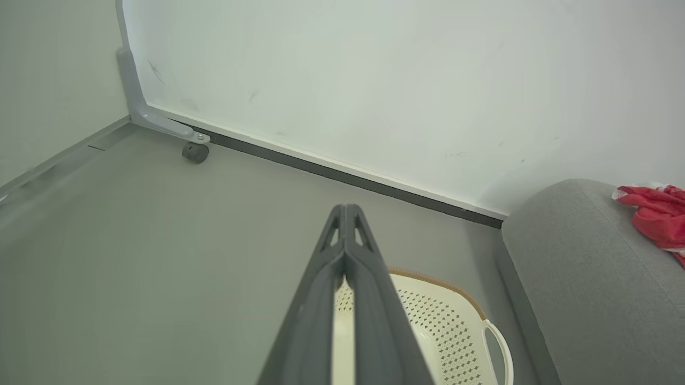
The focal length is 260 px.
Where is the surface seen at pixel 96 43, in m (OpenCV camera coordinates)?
(-0.492, -0.322, 0.484)

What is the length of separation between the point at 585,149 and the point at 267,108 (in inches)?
33.46

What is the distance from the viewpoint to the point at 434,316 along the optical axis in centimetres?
52.3

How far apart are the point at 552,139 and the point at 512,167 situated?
4.42 inches

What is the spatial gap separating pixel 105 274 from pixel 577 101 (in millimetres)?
1061

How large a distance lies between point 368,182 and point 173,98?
592 millimetres

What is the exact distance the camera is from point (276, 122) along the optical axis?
0.71 metres

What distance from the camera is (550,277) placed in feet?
1.73

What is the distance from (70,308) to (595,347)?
2.857 feet

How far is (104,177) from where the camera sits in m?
0.58

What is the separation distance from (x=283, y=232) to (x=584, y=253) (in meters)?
0.63

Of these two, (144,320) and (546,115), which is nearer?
(144,320)

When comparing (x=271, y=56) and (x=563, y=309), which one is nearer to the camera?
(x=563, y=309)

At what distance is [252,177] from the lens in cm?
72.2

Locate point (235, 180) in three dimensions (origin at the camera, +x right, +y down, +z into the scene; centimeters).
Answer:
(-28.9, -6.5, 69.4)

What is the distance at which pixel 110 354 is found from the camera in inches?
14.68

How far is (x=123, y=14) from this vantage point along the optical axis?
512 millimetres

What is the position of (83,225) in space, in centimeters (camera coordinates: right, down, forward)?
(-51.5, 4.1, 49.1)

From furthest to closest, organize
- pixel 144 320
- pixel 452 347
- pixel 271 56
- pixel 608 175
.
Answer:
pixel 608 175
pixel 271 56
pixel 452 347
pixel 144 320

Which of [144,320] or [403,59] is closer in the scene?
[144,320]

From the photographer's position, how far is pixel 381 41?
1.838ft

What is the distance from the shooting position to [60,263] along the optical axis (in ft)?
1.42

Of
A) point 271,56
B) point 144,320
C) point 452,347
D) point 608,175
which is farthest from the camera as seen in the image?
point 608,175
